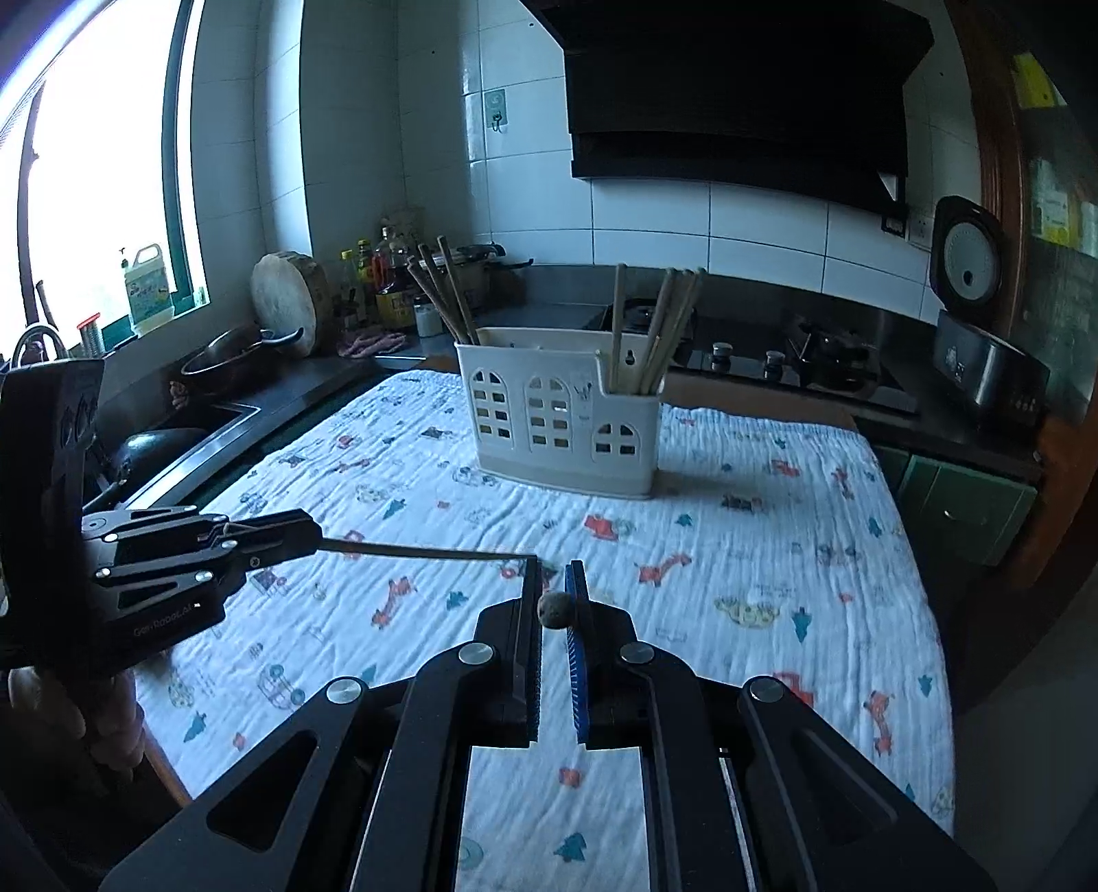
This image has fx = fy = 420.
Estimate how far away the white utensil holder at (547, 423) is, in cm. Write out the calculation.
Physical size ≈ 15.7 cm
Edge pixels: (551, 487), (561, 329)
Size in pixels = √((561 − 551)² + (487 − 329)²) = 158 px
Depth = focal length × physical size / size in pixels = 420 × 15.7 / 158 = 41.7 cm
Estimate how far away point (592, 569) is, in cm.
32.8
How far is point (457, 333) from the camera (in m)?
0.373
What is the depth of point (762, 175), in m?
0.757
